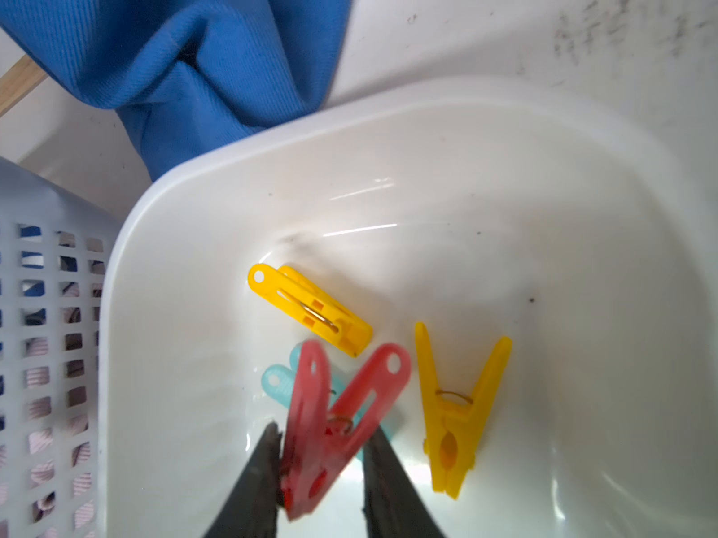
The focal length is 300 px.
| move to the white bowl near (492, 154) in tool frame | Right: 4 cm; up: 8 cm; forward: 2 cm. |
